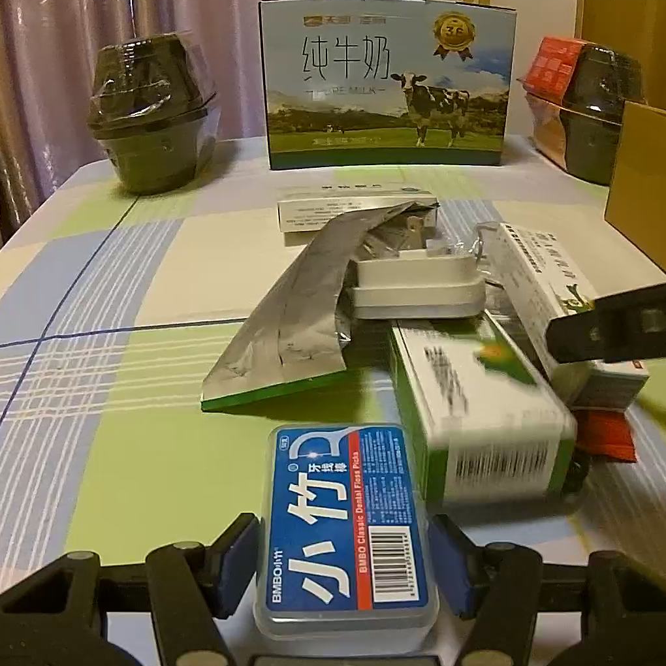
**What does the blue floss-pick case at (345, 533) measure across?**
About 4.8 cm.

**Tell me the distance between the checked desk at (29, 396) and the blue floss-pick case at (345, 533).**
About 21.7 cm.

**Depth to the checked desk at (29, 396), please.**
About 24.3 cm.

